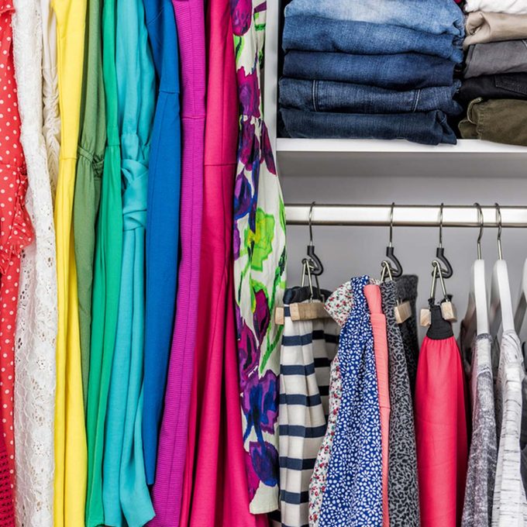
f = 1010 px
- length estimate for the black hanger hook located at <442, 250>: 0.1 m
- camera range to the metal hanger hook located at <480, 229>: 1.5 m
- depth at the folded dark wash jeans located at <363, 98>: 1.5 m
